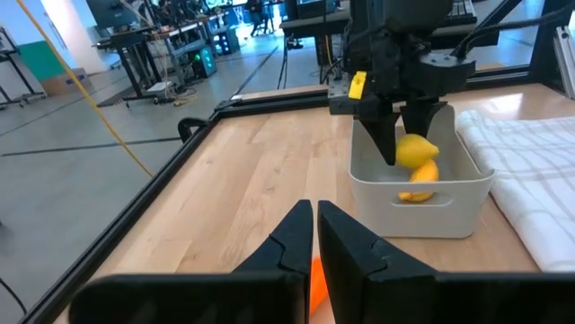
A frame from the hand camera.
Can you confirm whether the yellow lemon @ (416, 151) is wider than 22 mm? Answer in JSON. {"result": true}
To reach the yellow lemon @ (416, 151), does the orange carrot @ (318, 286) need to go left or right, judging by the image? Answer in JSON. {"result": "right"}
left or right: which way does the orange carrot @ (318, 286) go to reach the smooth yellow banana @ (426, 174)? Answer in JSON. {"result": "right"}
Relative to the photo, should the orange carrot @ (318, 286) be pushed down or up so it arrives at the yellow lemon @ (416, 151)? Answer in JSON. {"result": "up"}
